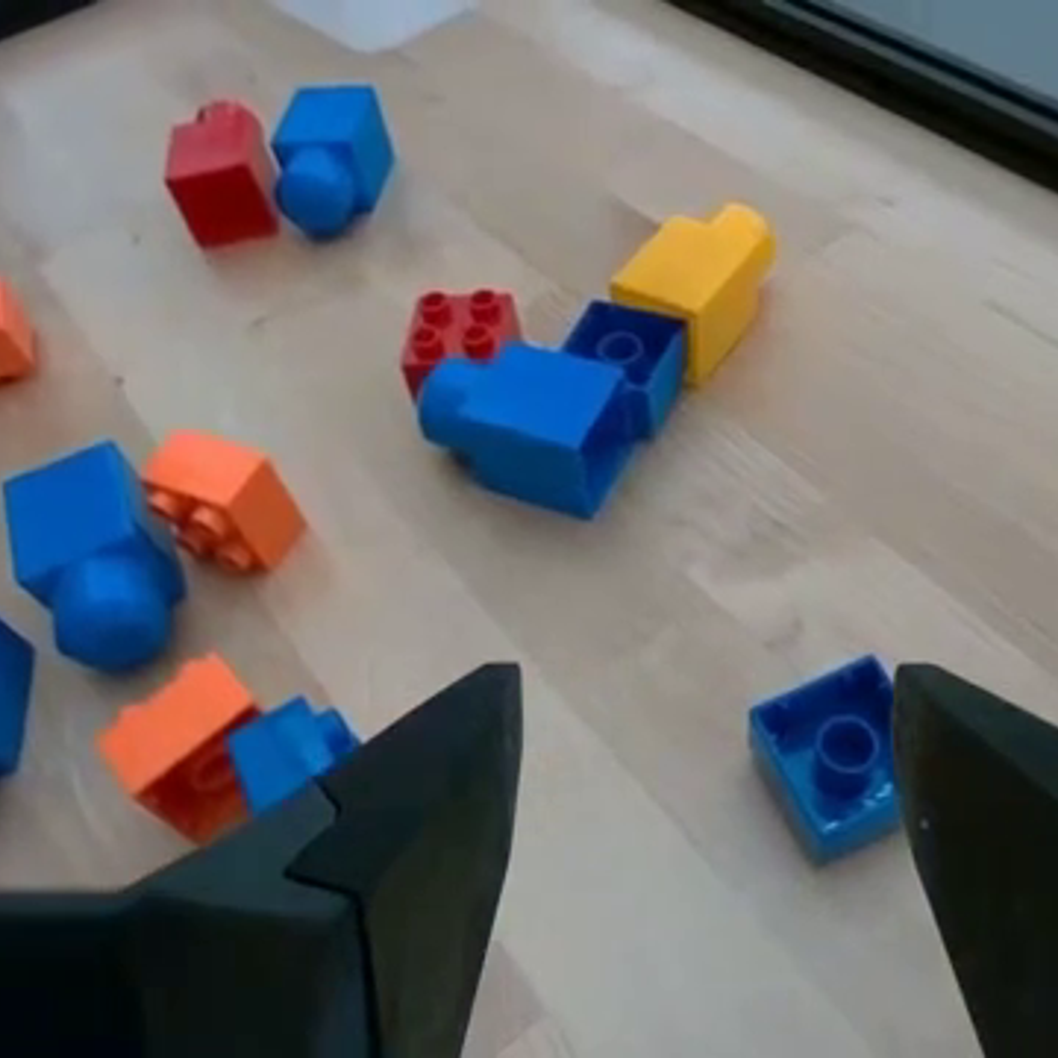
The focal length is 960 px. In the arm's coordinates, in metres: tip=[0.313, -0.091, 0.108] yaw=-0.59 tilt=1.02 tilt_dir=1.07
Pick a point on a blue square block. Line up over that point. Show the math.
Blue square block: at (824, 747)
Going straight down, the gripper lands at: (753, 956)
Offset right in the image ≈ 0.020 m
Offset up in the image ≈ 0.037 m
Image right, in the arm's axes = (cos(yaw), sin(yaw)) = (cos(-0.59), sin(-0.59)) = (0.831, -0.556)
Image up, in the arm's axes = (-sin(yaw), cos(yaw)) = (0.556, 0.831)
Move = offset right × image right + offset up × image up = 0.020 × (0.831, -0.556) + 0.037 × (0.556, 0.831) = (0.037, 0.020) m
New position = tip + move = (0.313, -0.091) + (0.037, 0.020) = (0.350, -0.071) m
Length of the move = √(0.037² + 0.020²) = 0.042 m
Lined up already (within 0.02 m)? 0.042 ≥ 0.02, so no
